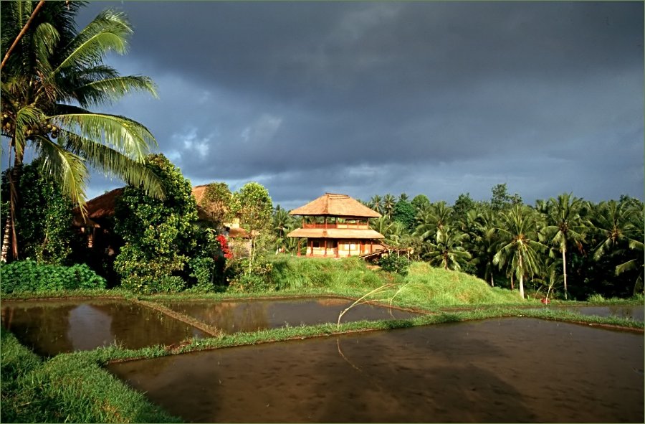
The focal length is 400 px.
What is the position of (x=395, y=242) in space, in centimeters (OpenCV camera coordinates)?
(499, 205, 2748)

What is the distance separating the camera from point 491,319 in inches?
474

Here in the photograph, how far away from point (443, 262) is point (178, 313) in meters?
26.7

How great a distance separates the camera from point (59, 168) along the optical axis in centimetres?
1105

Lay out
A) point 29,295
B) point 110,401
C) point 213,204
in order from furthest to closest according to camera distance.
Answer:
point 213,204 → point 29,295 → point 110,401

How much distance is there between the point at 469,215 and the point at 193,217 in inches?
1083

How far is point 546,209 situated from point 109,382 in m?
37.1

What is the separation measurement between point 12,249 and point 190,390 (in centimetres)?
1024

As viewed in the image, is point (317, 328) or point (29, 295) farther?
point (29, 295)

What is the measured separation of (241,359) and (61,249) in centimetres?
897

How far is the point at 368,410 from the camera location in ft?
17.1

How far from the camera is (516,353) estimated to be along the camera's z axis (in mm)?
8133

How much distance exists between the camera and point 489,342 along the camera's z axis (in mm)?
9008

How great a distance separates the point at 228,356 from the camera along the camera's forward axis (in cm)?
748

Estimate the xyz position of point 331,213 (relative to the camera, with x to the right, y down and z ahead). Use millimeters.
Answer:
(608, 97, 27469)

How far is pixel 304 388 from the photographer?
5.88m

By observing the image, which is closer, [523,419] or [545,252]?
[523,419]

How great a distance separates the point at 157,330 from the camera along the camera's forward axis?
9.16 metres

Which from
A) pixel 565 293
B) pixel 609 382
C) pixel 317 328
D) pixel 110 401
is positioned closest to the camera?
pixel 110 401

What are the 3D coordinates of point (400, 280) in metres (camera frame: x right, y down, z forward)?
(3.90, 3.39, 20.11)

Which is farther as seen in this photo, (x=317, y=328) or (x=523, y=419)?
(x=317, y=328)

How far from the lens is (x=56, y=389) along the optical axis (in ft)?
17.7

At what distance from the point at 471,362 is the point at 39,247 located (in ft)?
41.6
